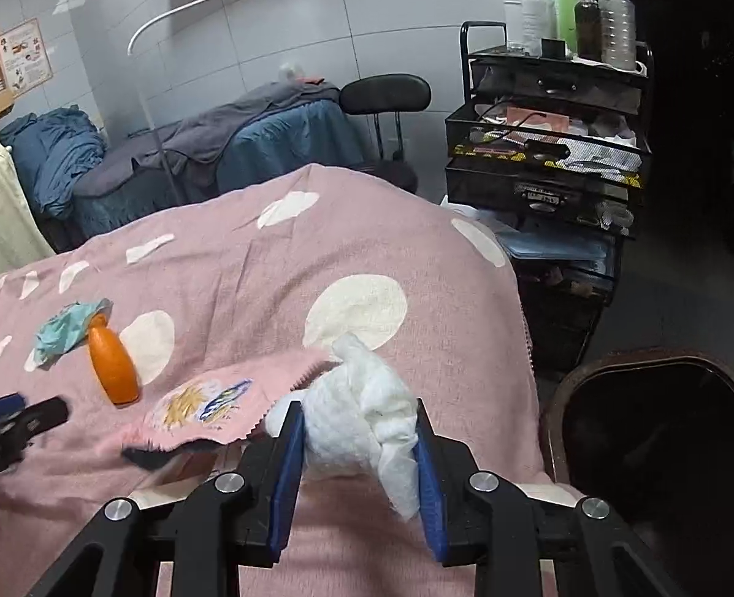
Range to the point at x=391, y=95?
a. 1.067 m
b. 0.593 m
a.
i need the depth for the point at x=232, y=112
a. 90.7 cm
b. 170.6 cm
a.
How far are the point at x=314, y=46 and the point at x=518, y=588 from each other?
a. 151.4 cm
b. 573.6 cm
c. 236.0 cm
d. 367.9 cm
a.
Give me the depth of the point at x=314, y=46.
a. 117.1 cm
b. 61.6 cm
a.
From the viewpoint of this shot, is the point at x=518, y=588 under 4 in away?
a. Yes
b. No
a.
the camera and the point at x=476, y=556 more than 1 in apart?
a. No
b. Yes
b.
